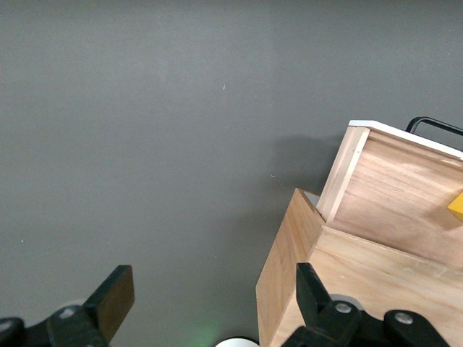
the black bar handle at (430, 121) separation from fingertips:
16.4 in
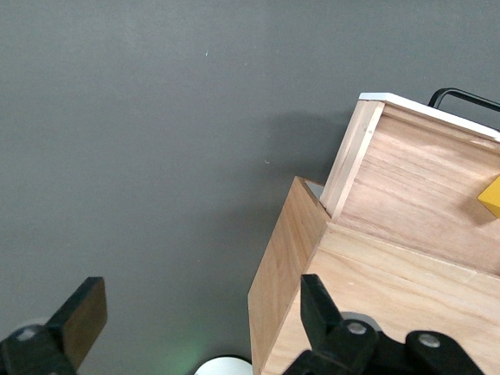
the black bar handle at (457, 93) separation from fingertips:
16.3 in
